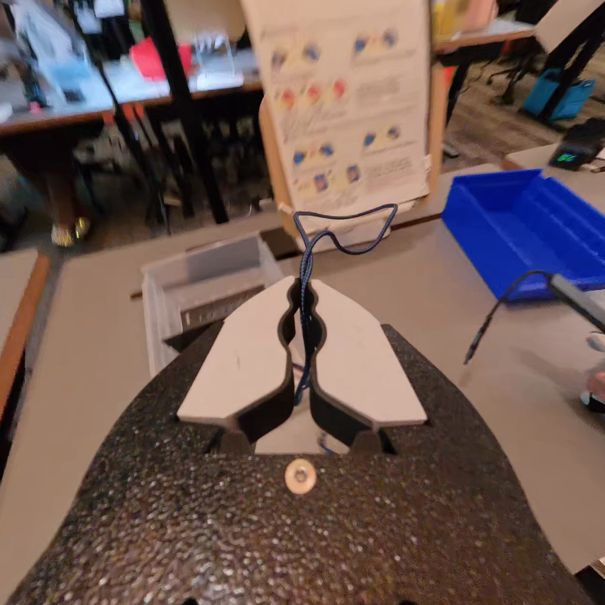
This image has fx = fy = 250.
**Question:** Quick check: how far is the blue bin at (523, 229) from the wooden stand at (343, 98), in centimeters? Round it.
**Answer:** 53 cm.

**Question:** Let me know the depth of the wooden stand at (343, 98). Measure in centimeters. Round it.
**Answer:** 41 cm.

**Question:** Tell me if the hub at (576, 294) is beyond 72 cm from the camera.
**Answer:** Nope.

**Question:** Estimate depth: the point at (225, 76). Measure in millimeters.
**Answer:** 1314 mm.

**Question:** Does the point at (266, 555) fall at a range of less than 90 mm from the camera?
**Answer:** Yep.

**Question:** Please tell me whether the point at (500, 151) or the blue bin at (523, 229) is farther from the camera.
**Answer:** The point at (500, 151).

